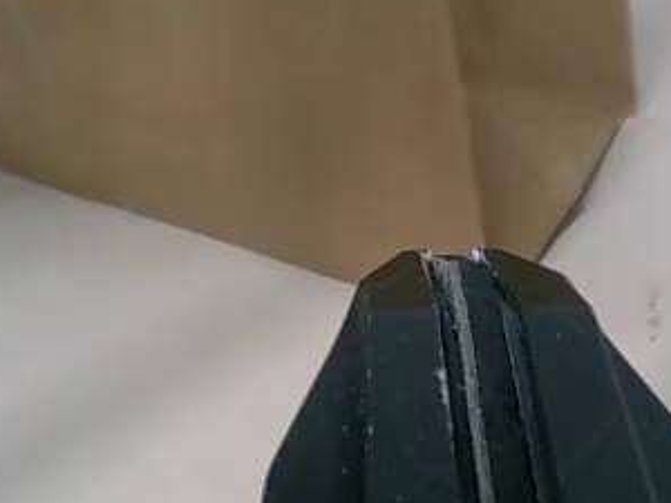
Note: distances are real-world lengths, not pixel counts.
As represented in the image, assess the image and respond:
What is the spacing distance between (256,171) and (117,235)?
0.07m

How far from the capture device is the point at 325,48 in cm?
20.2

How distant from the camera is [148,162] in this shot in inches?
10.68

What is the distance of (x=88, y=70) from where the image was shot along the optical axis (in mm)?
257

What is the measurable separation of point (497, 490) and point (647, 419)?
1.5 centimetres

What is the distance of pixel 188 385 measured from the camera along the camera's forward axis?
243 mm

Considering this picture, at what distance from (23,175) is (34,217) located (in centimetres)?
2.3

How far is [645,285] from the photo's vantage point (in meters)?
0.23

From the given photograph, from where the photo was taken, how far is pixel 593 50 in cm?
26.0

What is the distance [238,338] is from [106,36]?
0.09 metres

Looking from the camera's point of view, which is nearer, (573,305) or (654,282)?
(573,305)

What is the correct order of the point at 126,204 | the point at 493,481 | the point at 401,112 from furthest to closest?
the point at 126,204 > the point at 401,112 > the point at 493,481

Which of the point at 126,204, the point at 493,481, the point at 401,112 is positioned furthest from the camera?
the point at 126,204

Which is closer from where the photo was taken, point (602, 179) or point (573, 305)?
point (573, 305)

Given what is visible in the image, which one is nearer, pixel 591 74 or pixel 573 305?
pixel 573 305

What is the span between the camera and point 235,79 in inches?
8.87

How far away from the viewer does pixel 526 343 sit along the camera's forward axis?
0.07 m

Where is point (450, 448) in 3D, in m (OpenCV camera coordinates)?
(0.008, 0.014, 0.064)

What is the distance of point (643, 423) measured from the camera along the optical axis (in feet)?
0.22

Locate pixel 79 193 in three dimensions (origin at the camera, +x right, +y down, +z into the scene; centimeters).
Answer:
(-8.8, -2.0, 30.4)

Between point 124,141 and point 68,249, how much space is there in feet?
0.14

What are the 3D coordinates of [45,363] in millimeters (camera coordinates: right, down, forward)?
(-84, 32, 260)

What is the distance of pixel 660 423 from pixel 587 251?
177 mm
